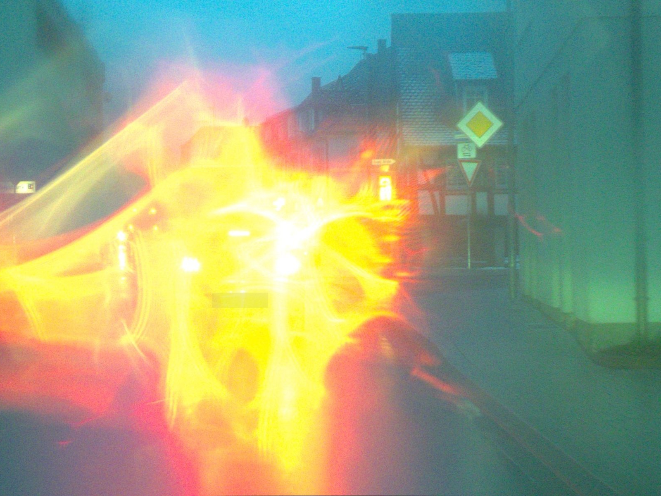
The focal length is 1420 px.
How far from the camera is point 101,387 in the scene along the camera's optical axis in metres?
12.5

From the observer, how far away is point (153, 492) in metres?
7.98

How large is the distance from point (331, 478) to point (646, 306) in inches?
257

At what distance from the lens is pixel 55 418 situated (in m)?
10.7

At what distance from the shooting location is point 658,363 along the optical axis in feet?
43.6

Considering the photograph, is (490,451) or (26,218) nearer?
(490,451)

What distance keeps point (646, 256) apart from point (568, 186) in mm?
3471

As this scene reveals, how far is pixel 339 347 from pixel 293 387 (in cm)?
77

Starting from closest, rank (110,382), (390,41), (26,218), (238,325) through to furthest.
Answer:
(110,382) < (238,325) < (390,41) < (26,218)

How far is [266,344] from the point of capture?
17623 millimetres

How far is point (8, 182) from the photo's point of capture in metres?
54.0

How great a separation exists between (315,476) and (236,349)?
9.42m

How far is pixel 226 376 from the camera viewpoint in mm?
17554

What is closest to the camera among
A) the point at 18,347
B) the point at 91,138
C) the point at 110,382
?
the point at 110,382

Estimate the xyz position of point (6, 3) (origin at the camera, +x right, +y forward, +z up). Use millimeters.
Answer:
(-12296, 53700, 9242)

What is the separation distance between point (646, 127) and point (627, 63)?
0.66 metres

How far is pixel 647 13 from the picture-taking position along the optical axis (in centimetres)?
1386

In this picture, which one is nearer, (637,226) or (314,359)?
(637,226)

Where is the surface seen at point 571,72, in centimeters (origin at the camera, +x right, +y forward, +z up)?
(275, 1614, 198)

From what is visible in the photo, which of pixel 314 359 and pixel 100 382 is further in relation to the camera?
pixel 314 359

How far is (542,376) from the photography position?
12927 millimetres

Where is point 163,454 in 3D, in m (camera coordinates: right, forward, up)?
(-1.05, 8.89, -1.29)

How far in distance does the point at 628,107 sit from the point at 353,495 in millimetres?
7268
